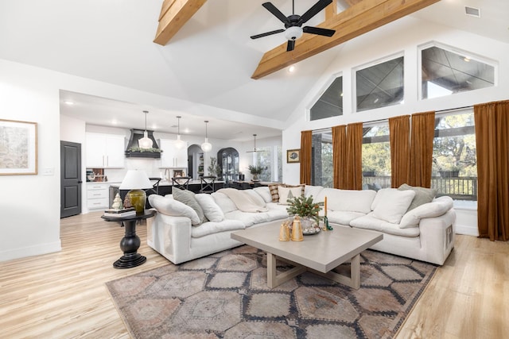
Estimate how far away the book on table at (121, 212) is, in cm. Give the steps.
Opposite edges: (103, 214), (135, 212)
Physical size ≈ 40.3 cm
Size in pixels = √((135 - 103)² + (214 - 212)²) = 32 px
Focal length ≈ 230 px
Distance = focal length × physical size / size in pixels = 230 × 40.3 / 32 = 289.7 cm
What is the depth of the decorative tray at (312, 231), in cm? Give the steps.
Opposite edges: (302, 232), (320, 230)
Physical size ≈ 20.7 cm
Size in pixels = √((320 - 302)² + (232 - 230)²) = 18 px
Distance = focal length × physical size / size in pixels = 230 × 20.7 / 18 = 264.5 cm
